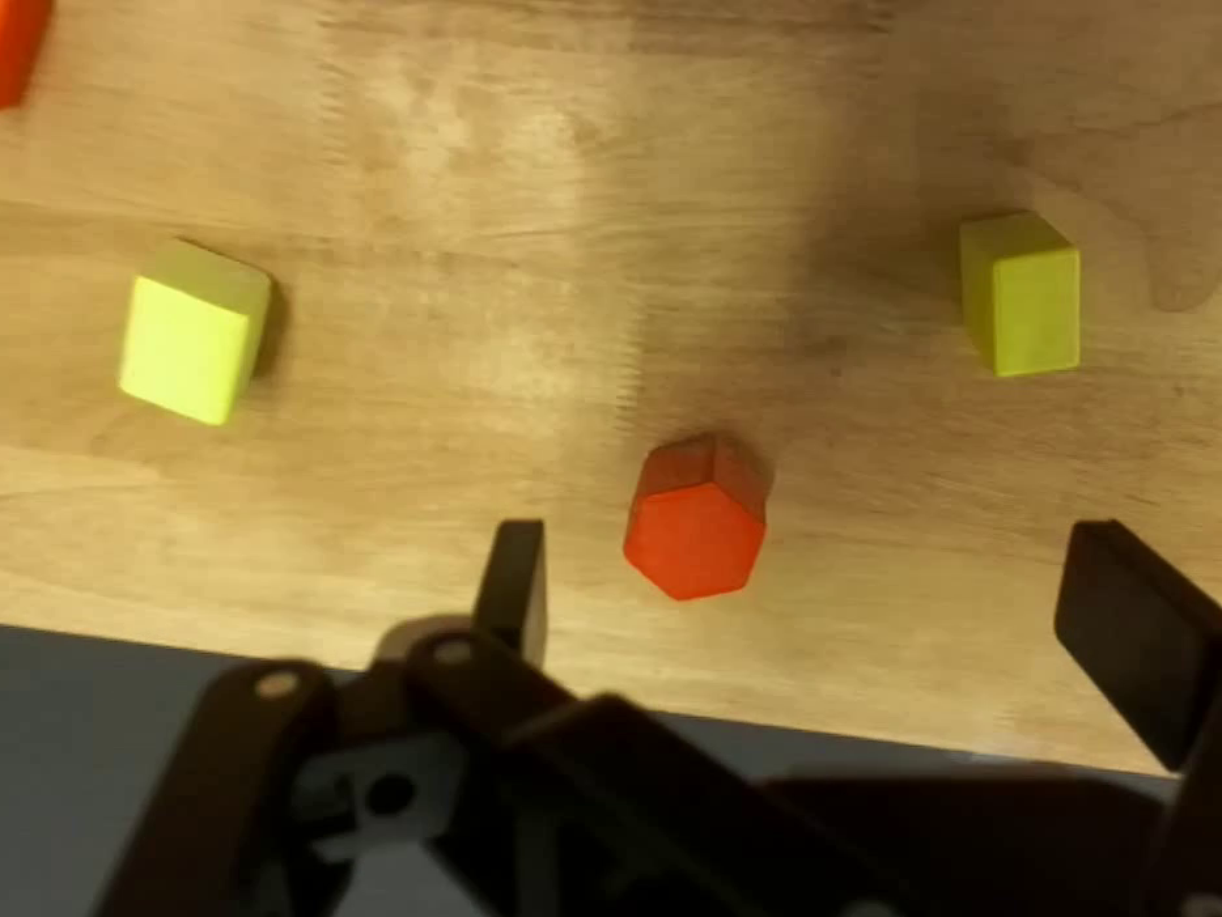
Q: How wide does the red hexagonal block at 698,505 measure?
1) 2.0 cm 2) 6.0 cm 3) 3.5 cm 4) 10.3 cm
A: 3)
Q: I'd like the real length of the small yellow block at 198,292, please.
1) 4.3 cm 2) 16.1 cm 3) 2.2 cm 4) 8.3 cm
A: 1)
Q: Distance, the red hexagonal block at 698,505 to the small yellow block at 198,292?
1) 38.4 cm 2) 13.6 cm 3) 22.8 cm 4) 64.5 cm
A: 2)
